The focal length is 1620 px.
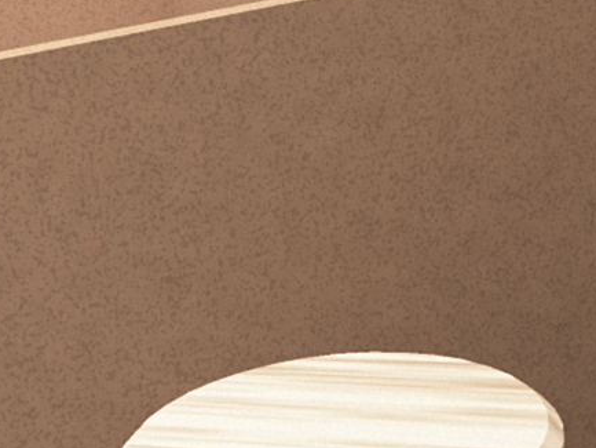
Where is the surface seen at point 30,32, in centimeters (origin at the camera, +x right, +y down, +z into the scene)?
(-10.5, -7.5, 63.5)

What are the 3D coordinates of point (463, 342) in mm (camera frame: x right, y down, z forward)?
(41, 29, 401)

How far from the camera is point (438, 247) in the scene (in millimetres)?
392

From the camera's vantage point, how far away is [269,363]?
1.231ft

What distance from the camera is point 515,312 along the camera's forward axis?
0.41m

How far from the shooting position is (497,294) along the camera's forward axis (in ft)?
1.32

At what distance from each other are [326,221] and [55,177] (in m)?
0.07

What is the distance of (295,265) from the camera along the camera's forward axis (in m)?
0.37

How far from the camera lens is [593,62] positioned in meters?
0.40

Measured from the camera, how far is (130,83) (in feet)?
1.13

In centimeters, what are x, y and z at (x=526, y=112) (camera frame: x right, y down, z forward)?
(5.6, -2.7, 39.6)

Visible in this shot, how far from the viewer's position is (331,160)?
372 mm

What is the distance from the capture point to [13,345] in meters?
0.34
